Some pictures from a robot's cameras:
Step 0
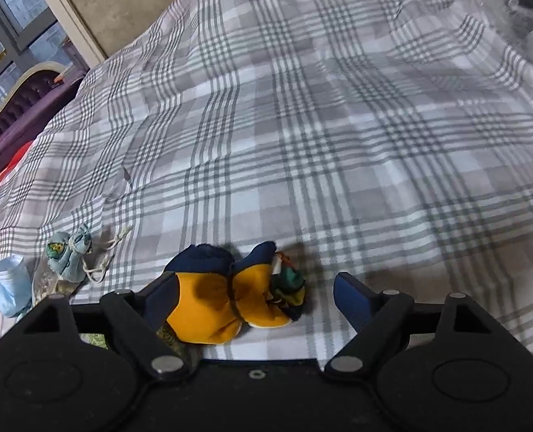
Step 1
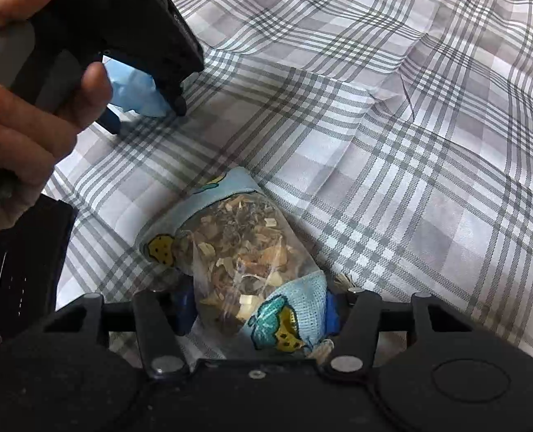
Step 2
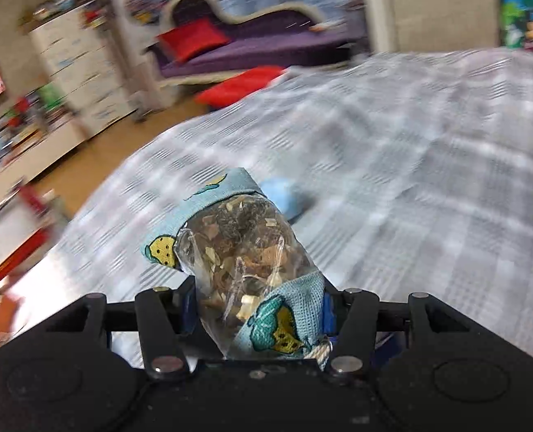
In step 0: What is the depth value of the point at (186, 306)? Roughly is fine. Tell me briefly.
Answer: 165 millimeters or so.
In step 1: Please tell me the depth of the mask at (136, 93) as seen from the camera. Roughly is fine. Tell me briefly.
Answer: Roughly 201 millimeters from the viewpoint.
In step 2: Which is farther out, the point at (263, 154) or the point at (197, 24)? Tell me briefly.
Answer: Farther: the point at (197, 24)
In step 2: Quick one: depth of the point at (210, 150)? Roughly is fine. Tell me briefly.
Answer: Depth: 619 millimeters.
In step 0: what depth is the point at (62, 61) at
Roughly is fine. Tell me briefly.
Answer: Around 1350 millimeters.
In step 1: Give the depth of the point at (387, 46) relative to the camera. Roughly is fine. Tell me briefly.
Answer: 251 millimeters.
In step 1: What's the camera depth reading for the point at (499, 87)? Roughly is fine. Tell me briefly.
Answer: Roughly 226 millimeters.
